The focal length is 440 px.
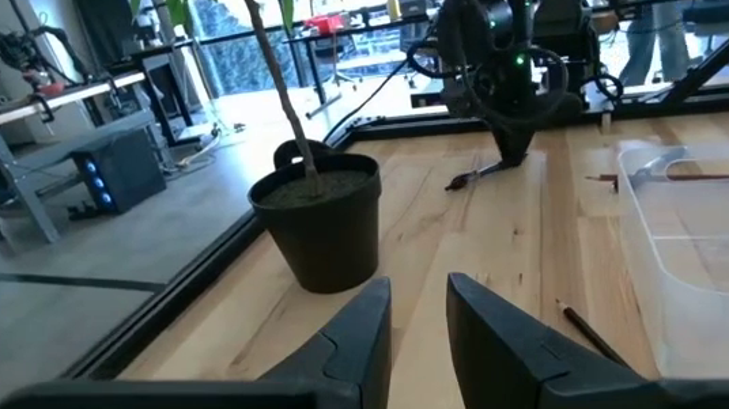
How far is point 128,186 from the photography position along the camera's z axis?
10.649 ft

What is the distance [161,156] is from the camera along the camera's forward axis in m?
3.739

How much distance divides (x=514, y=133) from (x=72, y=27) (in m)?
4.755

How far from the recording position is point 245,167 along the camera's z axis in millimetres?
3637

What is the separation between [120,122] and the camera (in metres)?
3.481

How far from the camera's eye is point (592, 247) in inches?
15.39

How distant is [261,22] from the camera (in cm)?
33.9

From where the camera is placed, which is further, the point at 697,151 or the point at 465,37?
the point at 697,151

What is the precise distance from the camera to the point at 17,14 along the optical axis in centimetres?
383.9

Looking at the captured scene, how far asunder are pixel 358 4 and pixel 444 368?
3.849 meters

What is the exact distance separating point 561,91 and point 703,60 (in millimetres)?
343

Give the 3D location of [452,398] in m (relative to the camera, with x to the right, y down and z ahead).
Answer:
(0.056, 0.125, 0.277)

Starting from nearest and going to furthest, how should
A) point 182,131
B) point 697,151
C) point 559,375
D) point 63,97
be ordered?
point 559,375
point 697,151
point 63,97
point 182,131

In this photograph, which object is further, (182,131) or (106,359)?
(182,131)

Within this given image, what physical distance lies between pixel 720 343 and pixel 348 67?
4079 mm

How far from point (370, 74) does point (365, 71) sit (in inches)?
2.18

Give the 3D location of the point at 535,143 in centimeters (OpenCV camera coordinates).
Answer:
(25.1, -9.0, 64.2)

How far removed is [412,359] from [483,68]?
1.022 ft

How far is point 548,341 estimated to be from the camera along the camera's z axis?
0.225 feet

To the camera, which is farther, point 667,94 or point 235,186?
point 235,186

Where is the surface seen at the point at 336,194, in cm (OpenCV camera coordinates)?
(-2.5, -0.8, 39.5)

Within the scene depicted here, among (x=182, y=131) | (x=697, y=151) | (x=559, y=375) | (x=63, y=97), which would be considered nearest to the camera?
(x=559, y=375)

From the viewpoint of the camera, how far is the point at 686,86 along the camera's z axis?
25.49 inches
